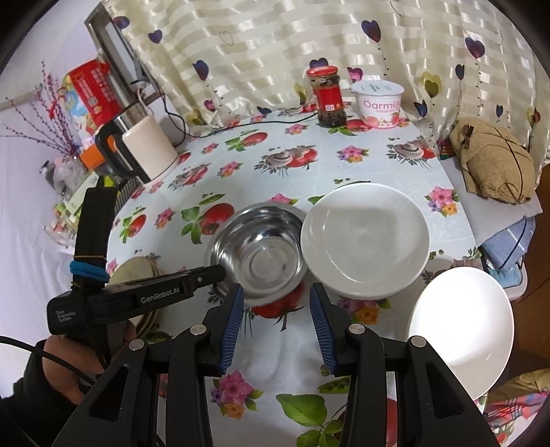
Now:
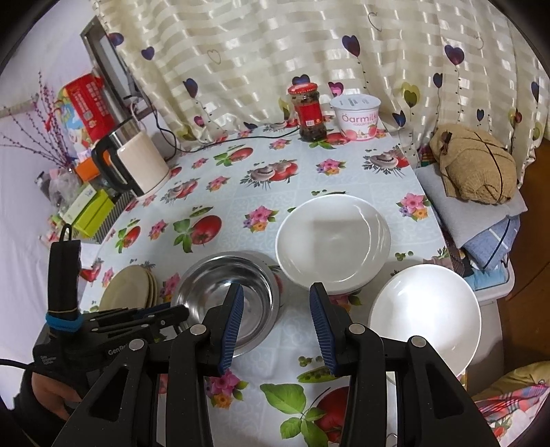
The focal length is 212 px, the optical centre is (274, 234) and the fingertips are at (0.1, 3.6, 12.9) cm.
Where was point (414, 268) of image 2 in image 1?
[452, 271]
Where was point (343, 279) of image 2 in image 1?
[373, 279]
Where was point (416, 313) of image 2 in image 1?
[454, 322]
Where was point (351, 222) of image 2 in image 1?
[384, 215]
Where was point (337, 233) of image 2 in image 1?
[369, 226]
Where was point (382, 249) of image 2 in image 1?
[419, 247]
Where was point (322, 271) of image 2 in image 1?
[350, 269]
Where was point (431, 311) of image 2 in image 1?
[469, 319]
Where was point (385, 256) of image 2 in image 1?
[423, 256]
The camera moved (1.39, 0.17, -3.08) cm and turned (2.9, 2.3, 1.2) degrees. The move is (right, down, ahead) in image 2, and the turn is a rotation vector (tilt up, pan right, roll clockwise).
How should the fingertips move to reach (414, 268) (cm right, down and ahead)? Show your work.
Match in image 1: (452, 271)
Lens distortion: too large to triangulate
Estimated depth ≈ 15.7 cm
Right of the camera ≈ 12.4 cm
Down from the camera ≈ 3.1 cm
Offset = (right, down, depth) - fingertips = (12.4, 3.1, 15.7) - (0.1, 3.6, 12.9) = (12.3, -0.5, 2.8) cm
Would the fingertips close on that exact spot? no
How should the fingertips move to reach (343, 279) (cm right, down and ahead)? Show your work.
Match in image 1: (373, 279)
Lens distortion: too large to triangulate
Estimated depth ≈ 18.0 cm
Right of the camera ≈ 6.2 cm
Down from the camera ≈ 4.1 cm
Offset = (right, down, depth) - fingertips = (6.2, 4.1, 18.0) - (0.1, 3.6, 12.9) = (6.1, 0.5, 5.1) cm
Would the fingertips close on that exact spot? no
